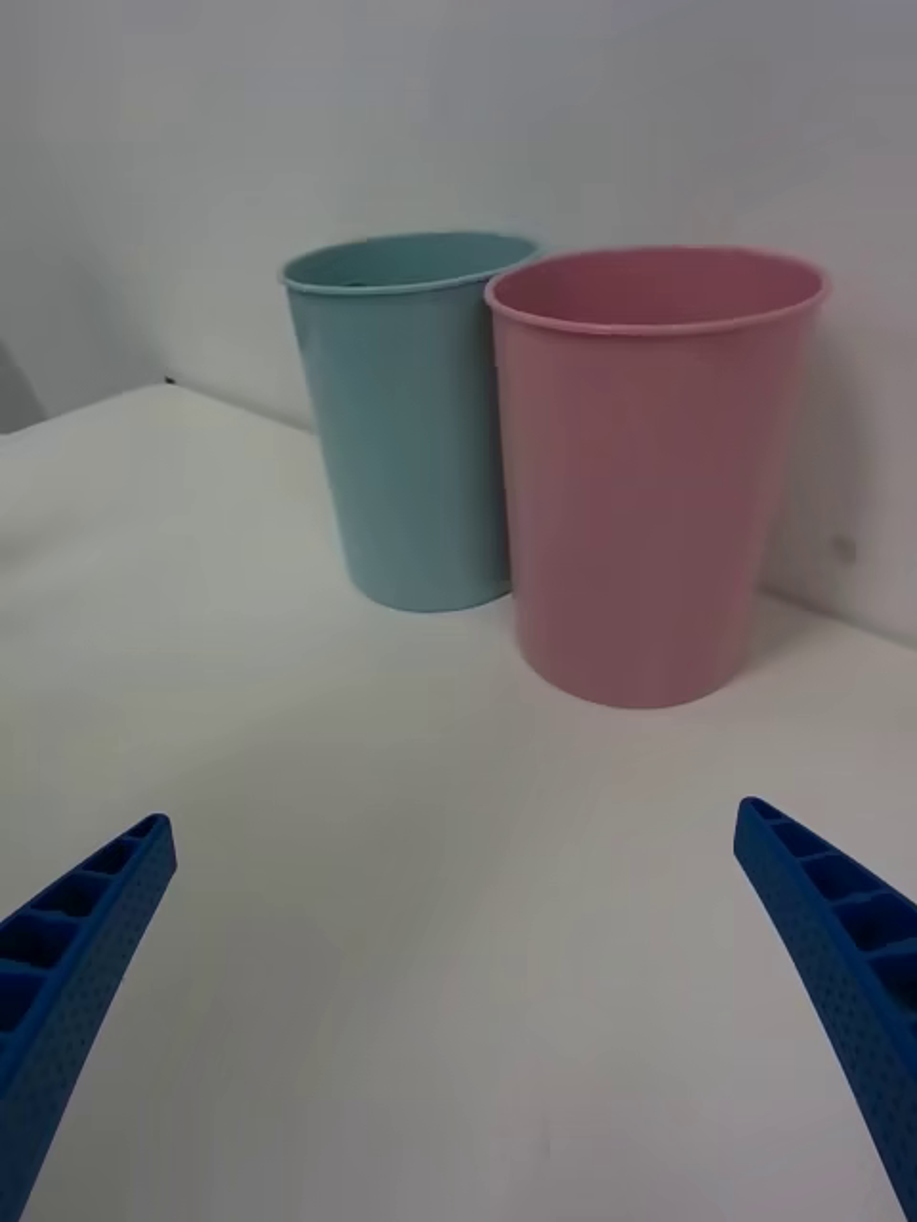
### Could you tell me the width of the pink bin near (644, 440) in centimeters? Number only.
14.2

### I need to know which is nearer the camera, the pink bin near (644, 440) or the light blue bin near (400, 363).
pink bin

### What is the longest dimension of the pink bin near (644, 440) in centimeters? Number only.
26.1

